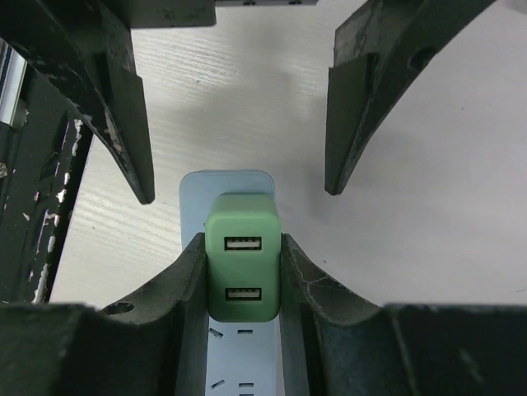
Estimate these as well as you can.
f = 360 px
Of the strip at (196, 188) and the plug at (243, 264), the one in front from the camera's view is the plug.
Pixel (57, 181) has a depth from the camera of 23 centimeters.
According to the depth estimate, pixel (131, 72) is 14 centimeters from the camera.
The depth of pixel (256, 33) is 23 centimeters.
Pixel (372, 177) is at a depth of 23 centimeters.
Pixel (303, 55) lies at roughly 23 centimeters from the camera.
